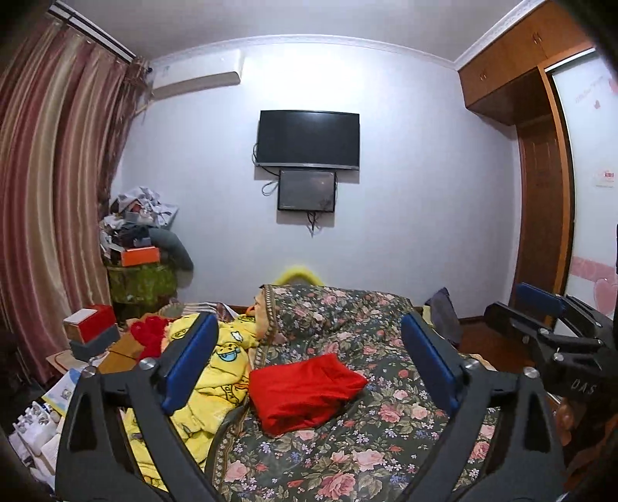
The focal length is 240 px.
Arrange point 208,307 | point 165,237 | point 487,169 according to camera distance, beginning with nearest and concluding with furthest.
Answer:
point 208,307, point 165,237, point 487,169

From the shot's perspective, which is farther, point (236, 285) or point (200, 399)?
point (236, 285)

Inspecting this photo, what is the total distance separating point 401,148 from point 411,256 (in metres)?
0.84

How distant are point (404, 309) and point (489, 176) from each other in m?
1.67

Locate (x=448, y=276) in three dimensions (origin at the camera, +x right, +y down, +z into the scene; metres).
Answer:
(1.177, 0.229, 1.757)

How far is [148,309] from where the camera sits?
4.320 feet

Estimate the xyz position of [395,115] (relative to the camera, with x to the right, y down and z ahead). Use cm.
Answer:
(67.1, -104.0, 154.7)

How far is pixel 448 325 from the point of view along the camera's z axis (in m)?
1.52

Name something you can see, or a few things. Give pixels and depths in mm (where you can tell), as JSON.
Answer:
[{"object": "floral bed", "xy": [367, 456]}, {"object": "yellow garment", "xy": [216, 371], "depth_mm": 515}, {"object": "tidy red garment", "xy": [305, 388], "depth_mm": 457}]

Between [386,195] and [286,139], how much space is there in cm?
82.2

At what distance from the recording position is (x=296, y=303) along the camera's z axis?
0.88 metres

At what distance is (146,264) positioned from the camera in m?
1.27

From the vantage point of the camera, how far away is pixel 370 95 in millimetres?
1519

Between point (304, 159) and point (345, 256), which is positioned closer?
point (304, 159)

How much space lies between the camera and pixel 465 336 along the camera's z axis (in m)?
1.60

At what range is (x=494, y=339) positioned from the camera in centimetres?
148.9

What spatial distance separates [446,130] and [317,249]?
1.49m

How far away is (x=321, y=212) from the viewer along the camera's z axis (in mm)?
1665
